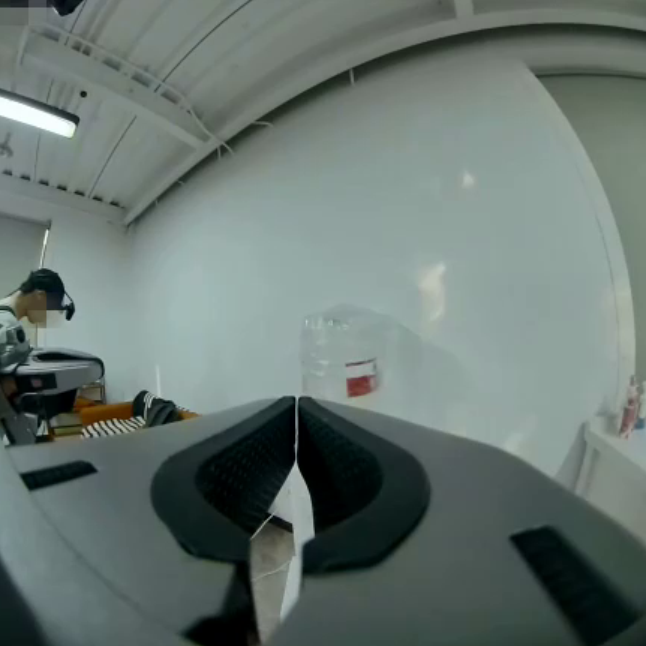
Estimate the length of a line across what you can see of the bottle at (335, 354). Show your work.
Physical size ~ 22.3 cm
Opposite edges: (302, 352), (377, 357)
Size in the image = sqrt((377 - 302)**2 + (357 - 352)**2) = 75 px
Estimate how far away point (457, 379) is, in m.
0.690
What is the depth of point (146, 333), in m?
1.973
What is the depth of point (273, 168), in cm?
128.9
